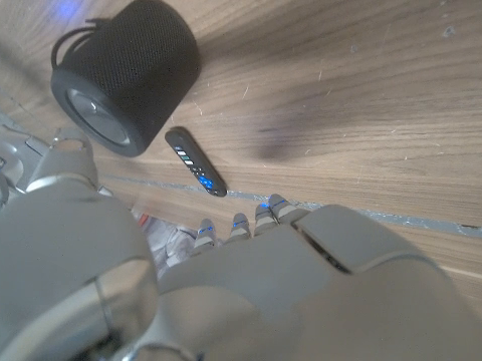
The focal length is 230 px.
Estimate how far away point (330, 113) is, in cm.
19.3
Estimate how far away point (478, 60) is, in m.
0.126
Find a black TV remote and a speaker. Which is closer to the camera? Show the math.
Black TV remote: pixel (180, 139), depth ≈ 30.5 cm
Speaker: pixel (124, 78), depth ≈ 15.9 cm
Compare the depths: 15.9 < 30.5
Closer: speaker
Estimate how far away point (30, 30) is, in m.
0.297
